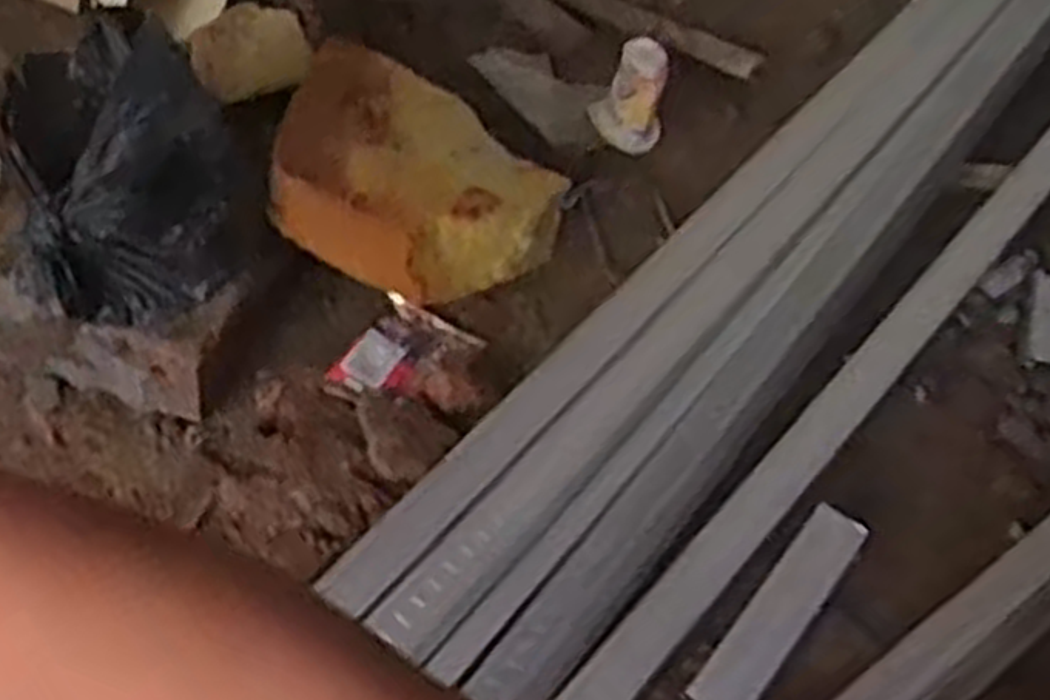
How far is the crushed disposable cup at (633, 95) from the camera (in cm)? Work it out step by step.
Edge pixels: (637, 36), (637, 156)
True span ≈ 11.2 cm
Apparent span = 156 − 36 = 120 px
Focal length ≈ 1220 px
Depth = focal length × true span / apparent span = 1220 × 11.2 / 120 = 113.9 cm
